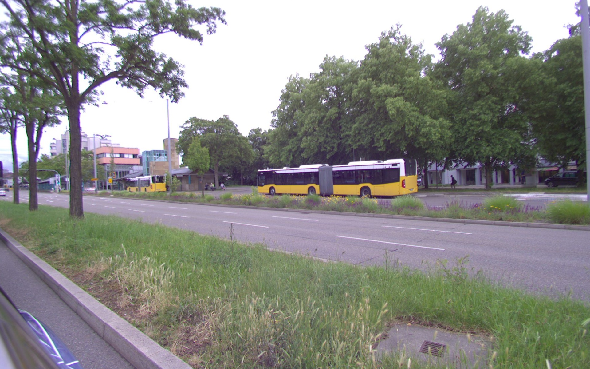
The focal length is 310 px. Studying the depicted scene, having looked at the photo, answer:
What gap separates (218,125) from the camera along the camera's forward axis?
52.0 m

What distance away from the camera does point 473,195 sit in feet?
77.8

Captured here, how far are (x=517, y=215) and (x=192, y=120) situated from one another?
51.1 m

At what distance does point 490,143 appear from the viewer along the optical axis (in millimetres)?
25943

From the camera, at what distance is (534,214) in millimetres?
11610

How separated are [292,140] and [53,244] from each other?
31228 mm

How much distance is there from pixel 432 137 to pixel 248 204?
14824mm

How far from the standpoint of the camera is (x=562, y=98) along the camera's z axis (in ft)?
77.8

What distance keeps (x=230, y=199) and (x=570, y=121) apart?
2793 cm

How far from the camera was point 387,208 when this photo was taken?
16.3m

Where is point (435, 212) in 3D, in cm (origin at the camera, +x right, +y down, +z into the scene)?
(632, 121, 1336)

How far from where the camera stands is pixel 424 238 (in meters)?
8.43

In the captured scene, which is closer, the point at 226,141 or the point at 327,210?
the point at 327,210

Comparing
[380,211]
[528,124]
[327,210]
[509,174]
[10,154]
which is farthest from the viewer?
[509,174]

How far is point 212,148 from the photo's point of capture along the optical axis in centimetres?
5210

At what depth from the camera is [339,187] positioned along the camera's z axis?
1079 inches

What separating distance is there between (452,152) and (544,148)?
23.2 feet

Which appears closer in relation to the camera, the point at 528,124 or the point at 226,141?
the point at 528,124

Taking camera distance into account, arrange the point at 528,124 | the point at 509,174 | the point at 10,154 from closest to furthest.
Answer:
the point at 10,154 < the point at 528,124 < the point at 509,174

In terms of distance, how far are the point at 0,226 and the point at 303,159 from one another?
2947cm

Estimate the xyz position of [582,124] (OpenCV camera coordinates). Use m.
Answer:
(24.93, -4.84, 26.19)

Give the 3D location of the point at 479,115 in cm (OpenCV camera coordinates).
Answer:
(1550, -542, 2513)
